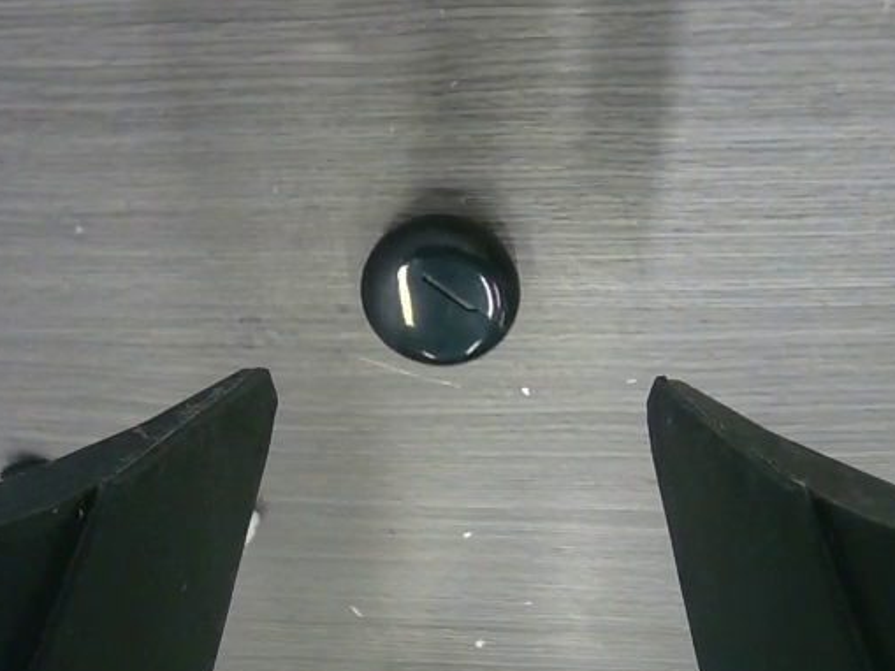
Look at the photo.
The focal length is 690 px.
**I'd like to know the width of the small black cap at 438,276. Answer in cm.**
4.7 cm.

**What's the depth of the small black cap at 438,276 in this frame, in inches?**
8.0 in.

